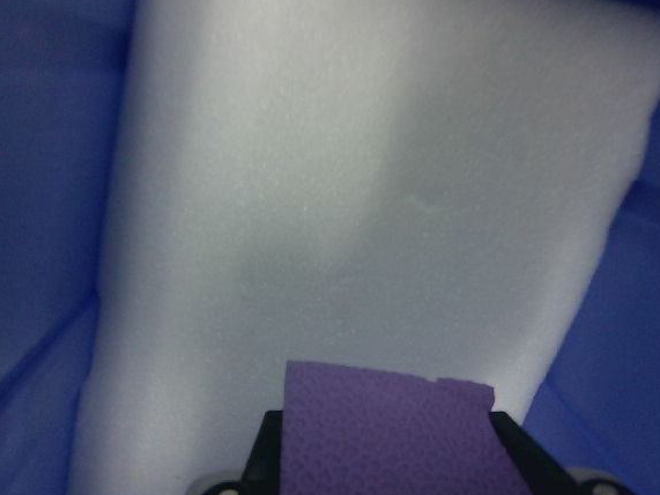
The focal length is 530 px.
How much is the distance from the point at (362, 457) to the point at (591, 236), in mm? 137 mm
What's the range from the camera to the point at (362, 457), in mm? 126 mm
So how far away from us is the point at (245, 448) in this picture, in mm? 227 mm
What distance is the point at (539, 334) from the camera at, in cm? 22.2 cm
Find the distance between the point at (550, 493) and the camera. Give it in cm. 10.8 cm
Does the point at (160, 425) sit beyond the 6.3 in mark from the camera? yep
